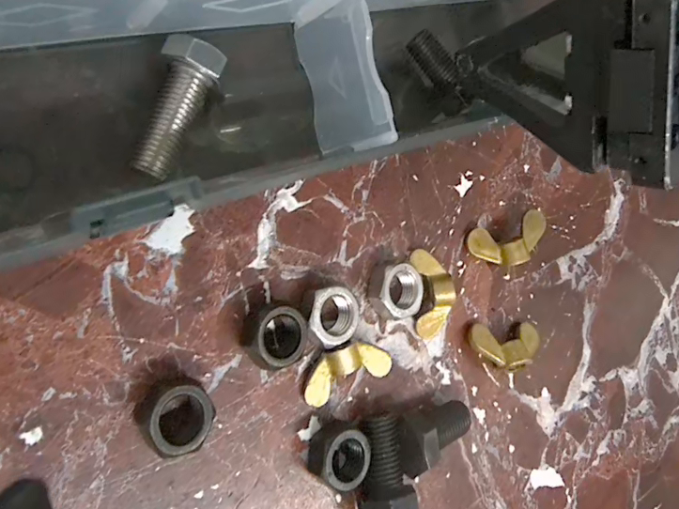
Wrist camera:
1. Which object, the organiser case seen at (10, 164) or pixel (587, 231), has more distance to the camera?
Pixel (587, 231)
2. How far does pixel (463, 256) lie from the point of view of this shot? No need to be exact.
Around 33 centimeters
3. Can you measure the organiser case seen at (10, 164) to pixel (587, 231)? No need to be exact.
Around 32 centimeters
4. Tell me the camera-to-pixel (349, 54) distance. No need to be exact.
Around 25 centimeters
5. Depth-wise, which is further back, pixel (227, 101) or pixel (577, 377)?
Pixel (577, 377)
